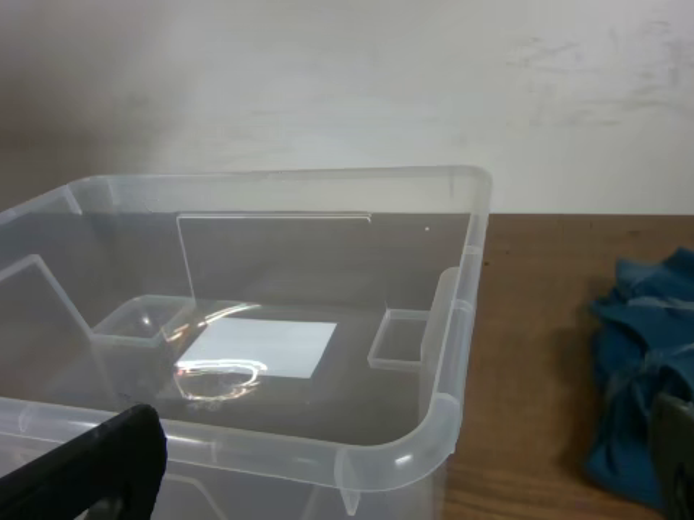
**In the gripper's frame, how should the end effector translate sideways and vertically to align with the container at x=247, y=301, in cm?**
The sideways and vertical offset from the gripper's axis to the container at x=247, y=301 is 14.2 cm to the left and 16.4 cm down.

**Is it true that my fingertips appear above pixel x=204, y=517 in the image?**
Yes.

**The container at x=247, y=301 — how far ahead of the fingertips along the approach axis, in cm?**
The gripper's remaining advance to be level with the container is 33.9 cm.

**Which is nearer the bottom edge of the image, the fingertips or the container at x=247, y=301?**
The fingertips are nearer the bottom of the image than the container at x=247, y=301.

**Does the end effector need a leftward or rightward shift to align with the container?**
The side of the gripper that the container is on is the left.

